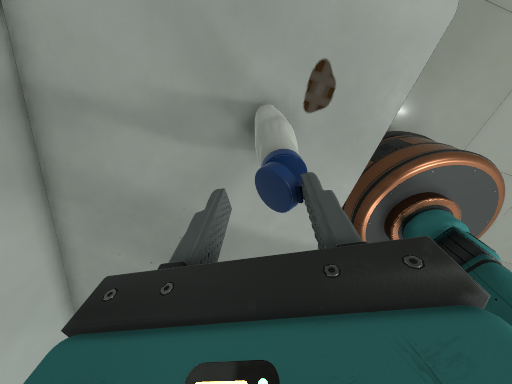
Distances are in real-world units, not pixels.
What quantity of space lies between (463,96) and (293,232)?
49.14 inches

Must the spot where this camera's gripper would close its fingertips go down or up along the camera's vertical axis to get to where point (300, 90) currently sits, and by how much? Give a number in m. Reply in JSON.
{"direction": "up", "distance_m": 0.164}

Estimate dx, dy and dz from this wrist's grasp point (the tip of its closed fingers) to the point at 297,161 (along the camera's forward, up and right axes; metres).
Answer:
(0.011, 0.025, 0.028)

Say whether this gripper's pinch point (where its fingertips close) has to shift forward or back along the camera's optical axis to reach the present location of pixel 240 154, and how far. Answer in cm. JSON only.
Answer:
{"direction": "forward", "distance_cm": 22.0}

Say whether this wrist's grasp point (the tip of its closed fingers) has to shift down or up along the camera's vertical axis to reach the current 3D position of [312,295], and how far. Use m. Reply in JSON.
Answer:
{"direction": "down", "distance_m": 0.026}

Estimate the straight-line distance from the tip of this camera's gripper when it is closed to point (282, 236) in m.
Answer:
0.336

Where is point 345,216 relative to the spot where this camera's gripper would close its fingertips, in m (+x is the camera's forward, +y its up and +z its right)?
(-0.060, -0.011, 0.035)

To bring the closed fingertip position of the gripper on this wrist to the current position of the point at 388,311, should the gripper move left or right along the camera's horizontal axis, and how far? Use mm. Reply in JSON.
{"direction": "right", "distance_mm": 24}

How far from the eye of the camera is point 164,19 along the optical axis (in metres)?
0.279

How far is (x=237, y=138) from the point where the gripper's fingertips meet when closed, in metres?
0.231

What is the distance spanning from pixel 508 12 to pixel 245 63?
135.5 cm

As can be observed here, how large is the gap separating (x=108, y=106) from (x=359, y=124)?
42.6cm

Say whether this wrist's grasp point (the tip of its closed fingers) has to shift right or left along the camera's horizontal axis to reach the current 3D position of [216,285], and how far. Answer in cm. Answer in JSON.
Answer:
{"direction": "left", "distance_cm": 1.8}

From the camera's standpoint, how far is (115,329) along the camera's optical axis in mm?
56

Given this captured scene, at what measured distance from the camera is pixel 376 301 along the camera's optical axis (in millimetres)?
46

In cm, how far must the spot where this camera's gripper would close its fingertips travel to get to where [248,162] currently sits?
23.6

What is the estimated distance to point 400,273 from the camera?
51mm

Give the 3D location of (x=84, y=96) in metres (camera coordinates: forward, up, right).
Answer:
(0.325, 0.155, -0.279)

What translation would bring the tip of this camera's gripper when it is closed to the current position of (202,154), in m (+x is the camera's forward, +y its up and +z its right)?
(0.220, 0.070, -0.106)

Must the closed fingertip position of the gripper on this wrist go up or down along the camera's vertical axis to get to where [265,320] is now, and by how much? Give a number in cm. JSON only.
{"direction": "down", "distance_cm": 3.2}
